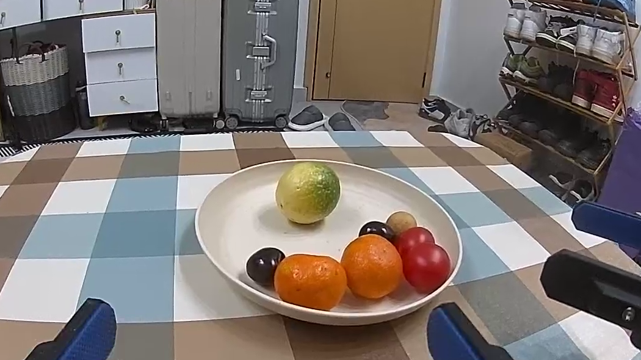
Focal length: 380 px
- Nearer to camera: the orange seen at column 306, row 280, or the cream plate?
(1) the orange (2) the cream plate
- 1
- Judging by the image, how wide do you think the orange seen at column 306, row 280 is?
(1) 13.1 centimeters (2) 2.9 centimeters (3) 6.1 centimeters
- 2
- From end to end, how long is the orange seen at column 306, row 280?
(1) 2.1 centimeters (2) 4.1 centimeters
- 2
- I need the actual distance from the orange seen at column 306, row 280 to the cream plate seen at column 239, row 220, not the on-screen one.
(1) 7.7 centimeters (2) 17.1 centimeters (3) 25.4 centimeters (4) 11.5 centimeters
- 4
